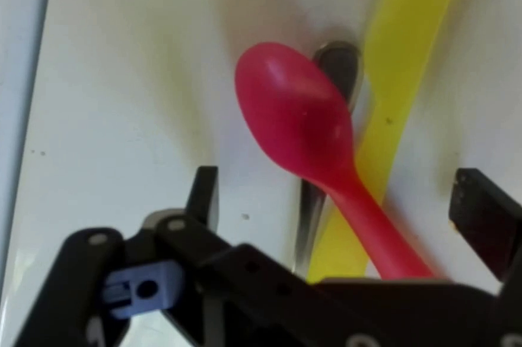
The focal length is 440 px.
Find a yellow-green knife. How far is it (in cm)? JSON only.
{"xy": [402, 39], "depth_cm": 15.3}
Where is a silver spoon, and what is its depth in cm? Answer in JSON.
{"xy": [340, 66], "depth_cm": 15.4}
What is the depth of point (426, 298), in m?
0.091
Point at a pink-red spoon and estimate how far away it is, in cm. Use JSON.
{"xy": [296, 105], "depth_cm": 14.7}
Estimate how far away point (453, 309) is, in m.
0.088
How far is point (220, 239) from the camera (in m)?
0.108
